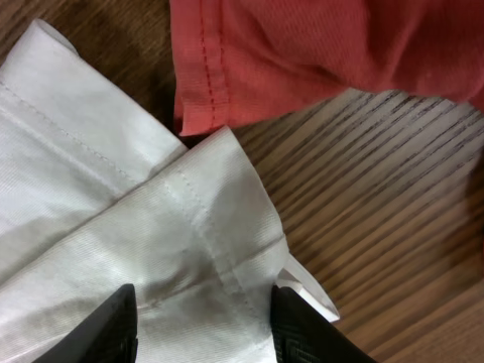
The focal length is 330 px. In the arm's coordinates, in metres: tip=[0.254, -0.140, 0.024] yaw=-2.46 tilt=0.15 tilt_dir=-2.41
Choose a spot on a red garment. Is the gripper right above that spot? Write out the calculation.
Red garment: at (346, 50)
Going straight down, the gripper lands at: (203, 259)
Offset right in the image ≈ 0.033 m
Offset up in the image ≈ 0.067 m
Image right, in the arm's axes = (cos(yaw), sin(yaw)) = (cos(-2.46), sin(-2.46)) = (-0.777, -0.630)
Image up, in the arm's axes = (-sin(yaw), cos(yaw)) = (0.630, -0.777)
Move = offset right * image right + offset up * image up = 0.033 * (-0.777, -0.630) + 0.067 * (0.630, -0.777) = (0.017, -0.073) m
New position = tip + move = (0.254, -0.140) + (0.017, -0.073) = (0.271, -0.213) m
Distance to move = sqrt(0.017^2 + (-0.073)^2) = 0.075 m
Lined up (within 0.02 m)? 0.075 >= 0.02, so no
